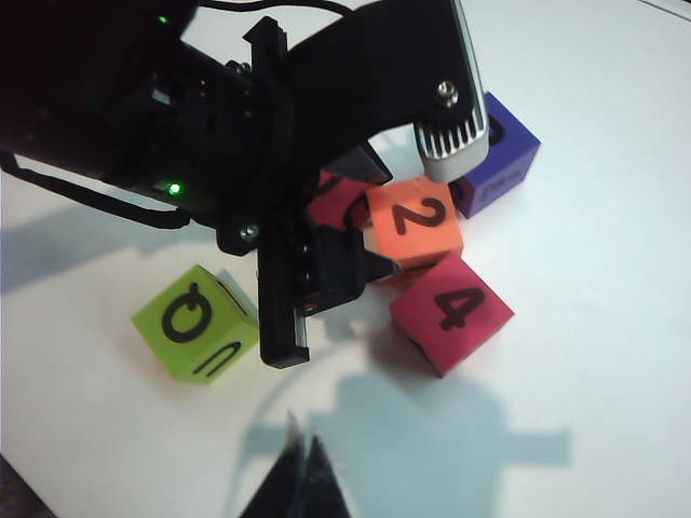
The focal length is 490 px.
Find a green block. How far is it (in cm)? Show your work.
Pixel: (198, 326)
Edge pixels: (168, 288), (231, 364)
Size in the image = sqrt((231 - 168)^2 + (364 - 288)^2) = 99 px
Real size ≈ 6.5 cm
Depth = focal length * real size / size in the image = 490 * 6.5 / 99 = 32.2 cm
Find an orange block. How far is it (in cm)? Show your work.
Pixel: (411, 210)
Edge pixels: (404, 181), (423, 265)
Size in the image = sqrt((423 - 404)^2 + (265 - 181)^2) = 86 px
Real size ≈ 5.4 cm
Depth = focal length * real size / size in the image = 490 * 5.4 / 86 = 30.8 cm
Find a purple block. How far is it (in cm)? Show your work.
Pixel: (514, 146)
Edge pixels: (476, 211), (513, 116)
Size in the image = sqrt((513 - 476)^2 + (211 - 116)^2) = 102 px
Real size ≈ 6.6 cm
Depth = focal length * real size / size in the image = 490 * 6.6 / 102 = 31.7 cm
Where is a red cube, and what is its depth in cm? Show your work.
Pixel: (449, 312)
Edge pixels: (415, 341), (483, 283)
Size in the image = sqrt((483 - 415)^2 + (341 - 283)^2) = 89 px
Real size ≈ 5.1 cm
Depth = focal length * real size / size in the image = 490 * 5.1 / 89 = 28.1 cm
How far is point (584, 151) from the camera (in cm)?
35.1
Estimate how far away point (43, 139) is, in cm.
14.2
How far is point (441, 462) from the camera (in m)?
0.30
